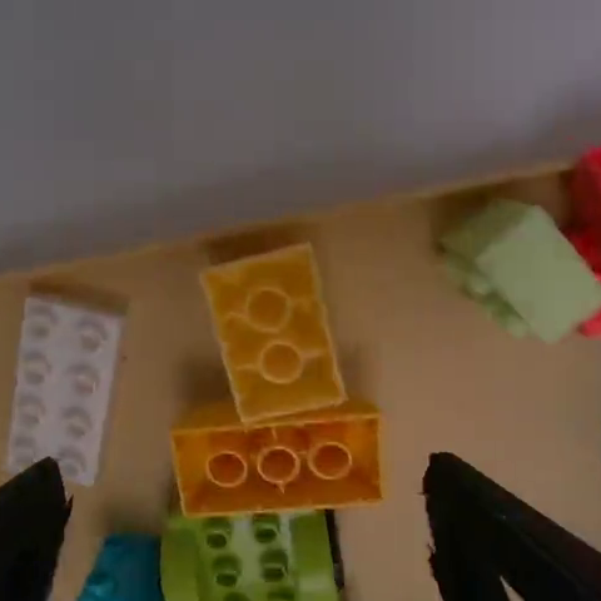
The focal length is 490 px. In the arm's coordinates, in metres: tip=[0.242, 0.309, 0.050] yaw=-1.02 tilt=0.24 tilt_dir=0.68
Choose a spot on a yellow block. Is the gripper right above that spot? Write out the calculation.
Yellow block: at (274, 337)
Where the gripper would land: (252, 385)
Gap right in the image ≈ 0.007 m
Gap up in the image ≈ 0.015 m
Image right, in the arm's axes = (cos(yaw), sin(yaw)) = (cos(-1.02), sin(-1.02)) = (0.523, -0.852)
Image up, in the arm's axes = (-sin(yaw), cos(yaw)) = (0.852, 0.523)
Move = gap right × image right + gap up × image up = 0.007 × (0.523, -0.852) + 0.015 × (0.852, 0.523) = (0.016, 0.002) m
Target = tip + move = (0.242, 0.309) + (0.016, 0.002) = (0.258, 0.311) m
Distance to move = √(0.016² + 0.002²) = 0.016 m
Lined up (within 0.02 m)? 0.016 < 0.02, so yes
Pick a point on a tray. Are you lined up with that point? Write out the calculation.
Tray: at (403, 352)
Where the gripper would land: (252, 385)
Gap right in the image ≈ 0.050 m
Gap up in the image ≈ 0.002 m
Image right, in the arm's axes = (cos(yaw), sin(yaw)) = (cos(-1.02), sin(-1.02)) = (0.523, -0.852)
Image up, in the arm's axes = (-sin(yaw), cos(yaw)) = (0.852, 0.523)
Move = gap right × image right + gap up × image up = 0.050 × (0.523, -0.852) + 0.002 × (0.852, 0.523) = (0.028, -0.042) m
Target = tip + move = (0.242, 0.309) + (0.028, -0.042) = (0.270, 0.267) m
Distance to move = √(0.028² + (-0.042)²) = 0.050 m
Lined up (within 0.02 m)? 0.050 ≥ 0.02, so no
